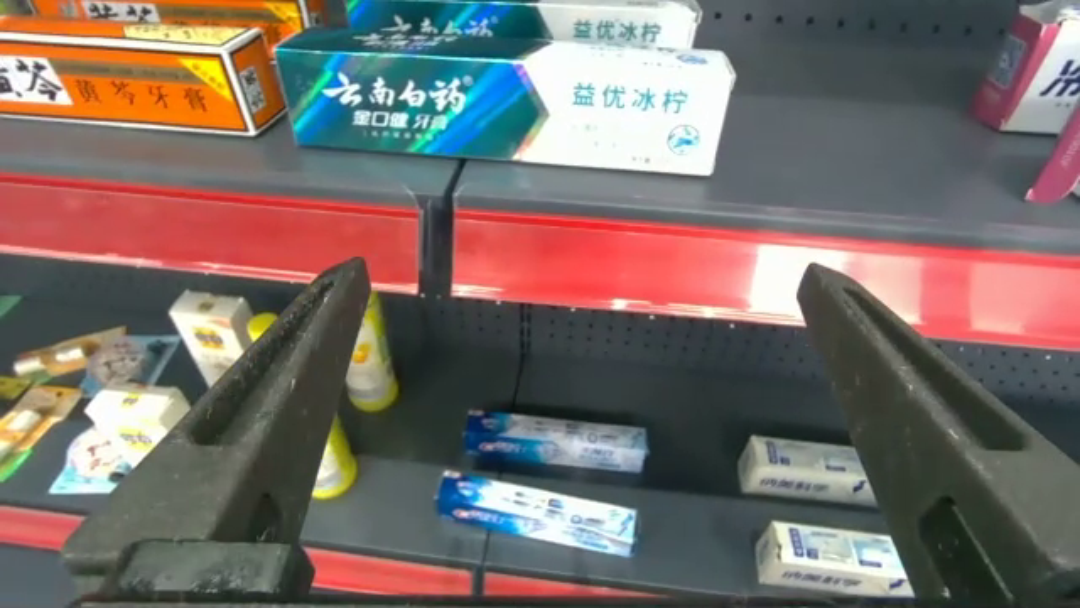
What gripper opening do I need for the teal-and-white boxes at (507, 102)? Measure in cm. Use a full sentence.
The width across the teal-and-white boxes at (507, 102) works out to 5.8 cm.

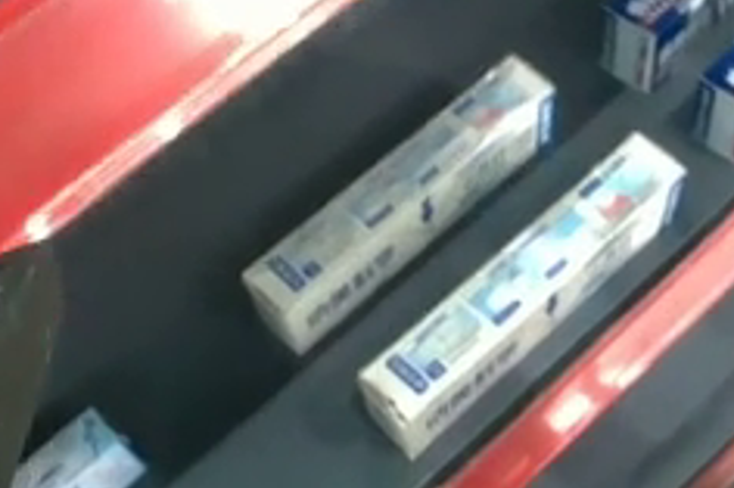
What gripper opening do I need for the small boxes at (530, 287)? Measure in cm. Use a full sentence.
The width across the small boxes at (530, 287) works out to 5.2 cm.

